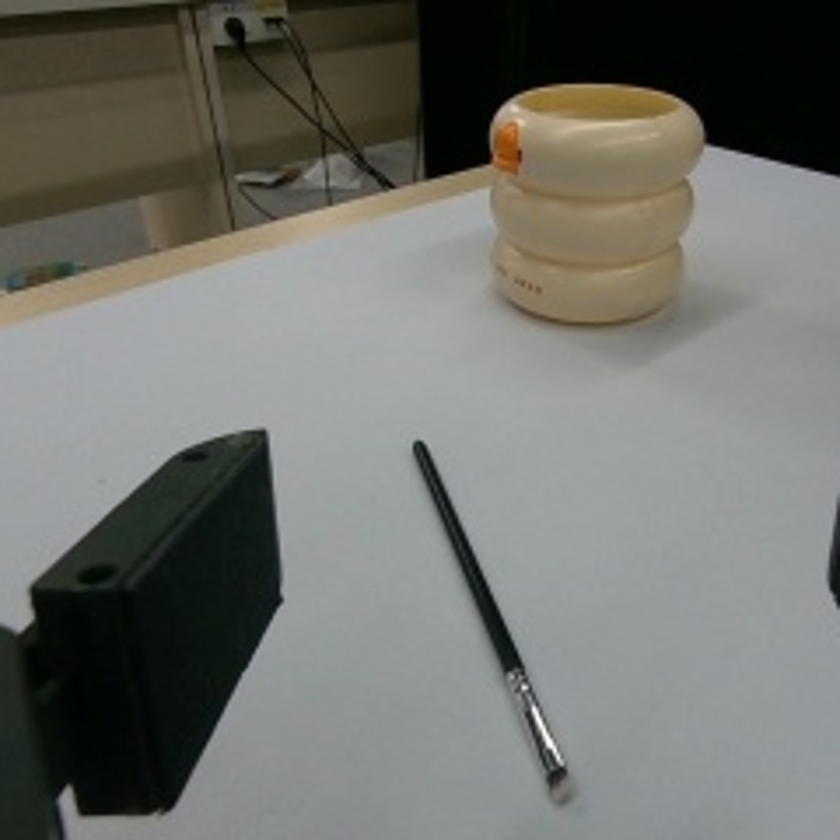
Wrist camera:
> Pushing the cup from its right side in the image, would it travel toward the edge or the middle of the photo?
the middle
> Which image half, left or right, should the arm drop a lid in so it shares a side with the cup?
right
